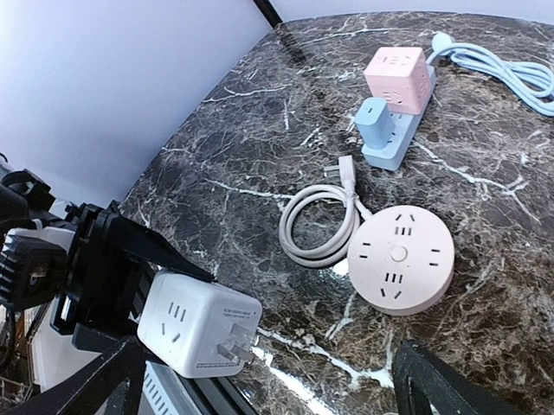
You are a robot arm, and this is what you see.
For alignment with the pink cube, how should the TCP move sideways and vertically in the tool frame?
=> 13.7 cm right and 9.9 cm up
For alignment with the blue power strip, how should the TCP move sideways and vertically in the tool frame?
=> 13.1 cm right and 3.2 cm up
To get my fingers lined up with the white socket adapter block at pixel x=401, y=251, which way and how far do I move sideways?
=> 11.6 cm right
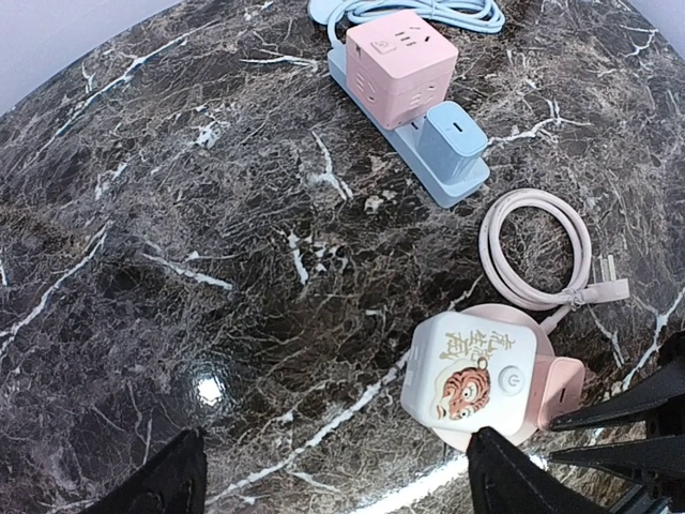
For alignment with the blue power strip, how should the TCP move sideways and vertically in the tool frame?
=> 6.6 cm right and 6.3 cm up
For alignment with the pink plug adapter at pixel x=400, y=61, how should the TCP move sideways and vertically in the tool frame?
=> 4.0 cm right and 11.7 cm up
